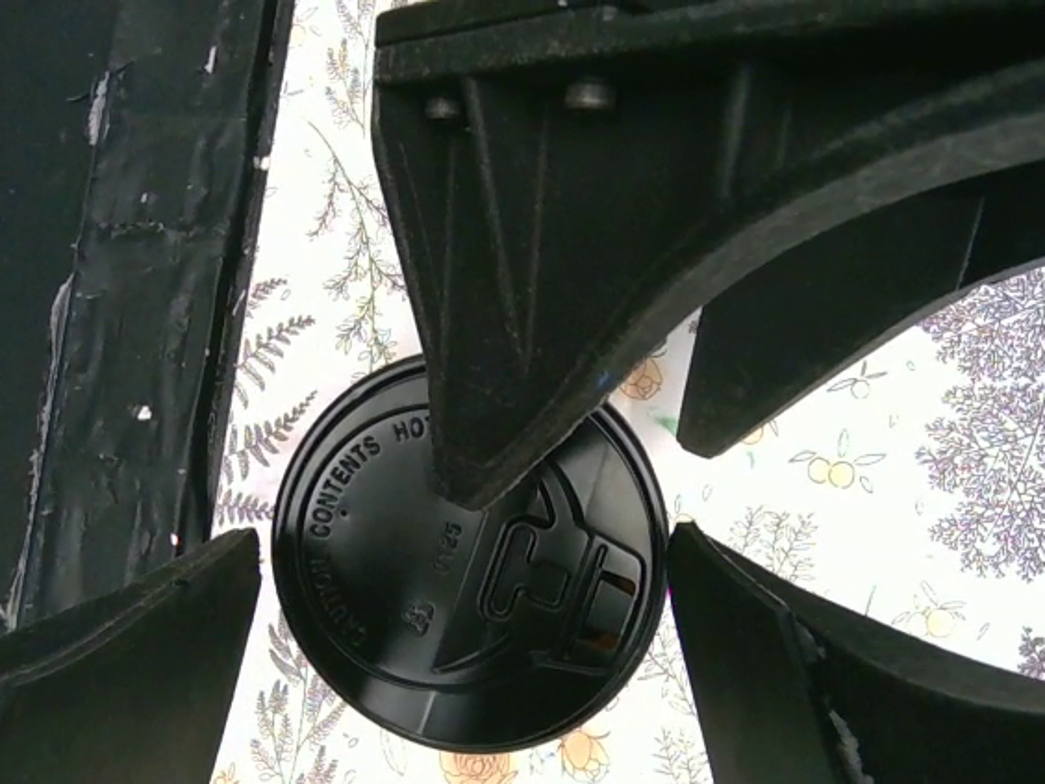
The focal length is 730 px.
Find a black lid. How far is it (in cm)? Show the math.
Pixel: (478, 631)
Edge pixels: (276, 514), (660, 613)
Apparent size = sqrt((660 - 276)**2 + (613 - 514)**2) = 397 px
Real size ~ 8.6 cm
Depth = focal length * real size / apparent size = 730 * 8.6 / 397 = 15.8 cm
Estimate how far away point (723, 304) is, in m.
0.198
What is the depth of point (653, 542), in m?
0.154
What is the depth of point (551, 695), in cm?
15.3
